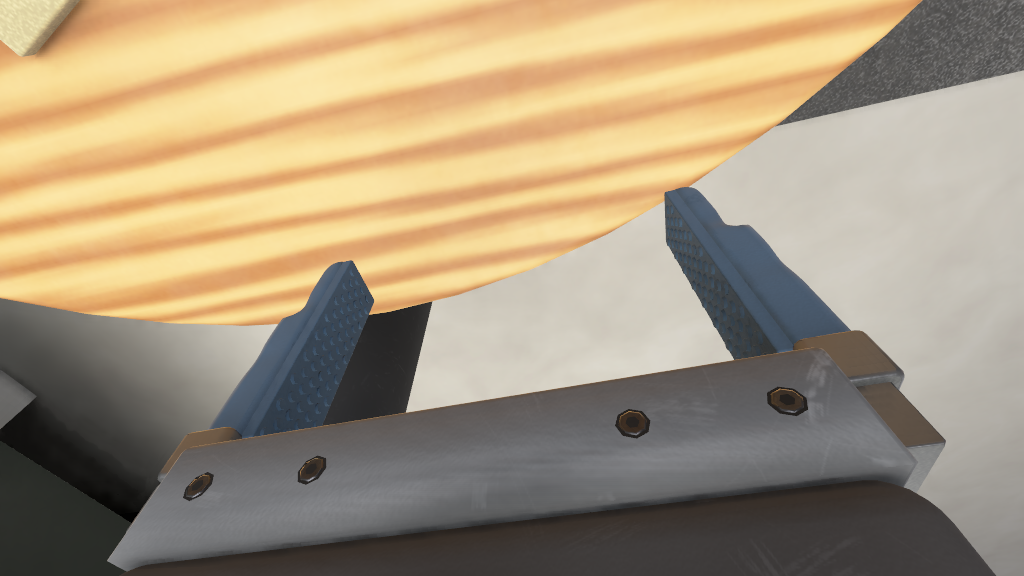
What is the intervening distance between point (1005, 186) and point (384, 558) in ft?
5.621

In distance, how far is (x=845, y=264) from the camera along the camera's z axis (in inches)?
49.66

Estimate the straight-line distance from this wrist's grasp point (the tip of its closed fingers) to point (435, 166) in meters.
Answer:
0.191

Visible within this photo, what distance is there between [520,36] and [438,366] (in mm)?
1344

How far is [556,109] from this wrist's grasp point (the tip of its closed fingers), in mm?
183

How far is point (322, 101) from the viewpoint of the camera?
0.293 metres

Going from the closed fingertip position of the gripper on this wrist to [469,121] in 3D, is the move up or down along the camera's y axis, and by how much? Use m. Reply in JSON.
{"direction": "up", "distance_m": 0.104}

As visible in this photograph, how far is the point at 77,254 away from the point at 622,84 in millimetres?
465

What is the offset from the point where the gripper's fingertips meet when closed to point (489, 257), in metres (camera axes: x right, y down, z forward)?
(-0.018, -0.013, 0.213)

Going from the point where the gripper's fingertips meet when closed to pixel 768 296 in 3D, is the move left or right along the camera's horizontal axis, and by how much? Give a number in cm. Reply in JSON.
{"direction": "right", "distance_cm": 5.6}

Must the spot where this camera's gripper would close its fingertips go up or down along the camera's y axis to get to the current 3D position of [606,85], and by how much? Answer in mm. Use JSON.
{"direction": "up", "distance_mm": 123}

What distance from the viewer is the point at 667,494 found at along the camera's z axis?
0.171ft

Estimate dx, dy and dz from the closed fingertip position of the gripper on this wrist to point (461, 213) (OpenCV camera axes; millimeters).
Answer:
(-39, -46, 189)

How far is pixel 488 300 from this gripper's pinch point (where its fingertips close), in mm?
1188

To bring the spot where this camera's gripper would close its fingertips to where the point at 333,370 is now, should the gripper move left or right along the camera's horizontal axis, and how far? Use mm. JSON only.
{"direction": "left", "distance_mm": 52}

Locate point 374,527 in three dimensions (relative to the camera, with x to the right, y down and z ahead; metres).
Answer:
(-0.019, 0.032, 0.058)

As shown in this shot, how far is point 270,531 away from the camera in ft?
0.200

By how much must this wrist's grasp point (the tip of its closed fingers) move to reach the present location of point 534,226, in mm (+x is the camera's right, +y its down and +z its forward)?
(20, -37, 196)

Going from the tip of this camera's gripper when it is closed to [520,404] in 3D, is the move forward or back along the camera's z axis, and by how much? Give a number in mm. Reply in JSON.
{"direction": "back", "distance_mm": 86}

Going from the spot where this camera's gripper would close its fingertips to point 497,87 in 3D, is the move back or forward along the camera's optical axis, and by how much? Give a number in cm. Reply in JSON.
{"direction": "forward", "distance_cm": 13.4}
